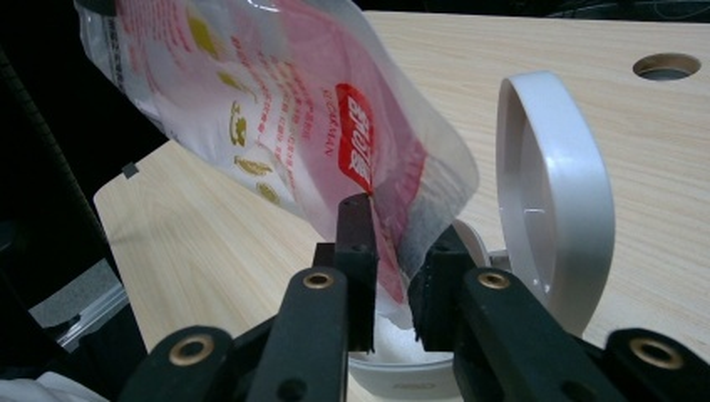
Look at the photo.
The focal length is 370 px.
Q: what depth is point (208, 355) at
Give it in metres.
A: Close to 0.055 m.
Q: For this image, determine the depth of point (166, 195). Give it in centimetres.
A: The camera is 48.4 cm from point (166, 195).
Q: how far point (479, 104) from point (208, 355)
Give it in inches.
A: Close to 15.7 in.
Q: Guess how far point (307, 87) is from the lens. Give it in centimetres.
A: I'd say 10.3 cm.
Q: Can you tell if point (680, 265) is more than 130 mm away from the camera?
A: yes
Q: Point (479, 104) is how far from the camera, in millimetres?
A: About 398 mm.
